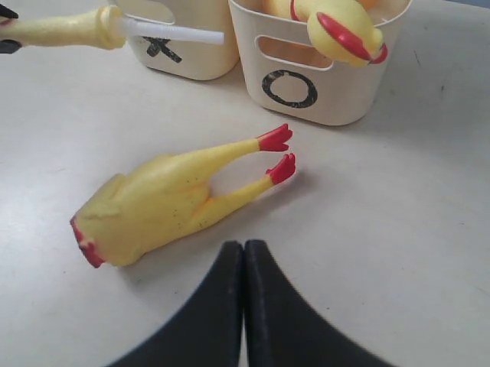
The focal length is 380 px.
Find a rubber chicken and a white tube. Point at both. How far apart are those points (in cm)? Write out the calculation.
Rubber chicken: pixel (143, 209), depth ≈ 34.4 cm
White tube: pixel (130, 27), depth ≈ 28.3 cm
Difference across the image ≈ 14.3 cm
Depth difference = 34.4 - 28.3 = 6.1 cm
Total distance = √(difference across the image² + depth difference²) = √(14.3² + 6.1²) = 15.5 cm
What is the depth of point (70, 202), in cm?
42.6
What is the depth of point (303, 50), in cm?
37.8
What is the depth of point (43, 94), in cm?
53.1
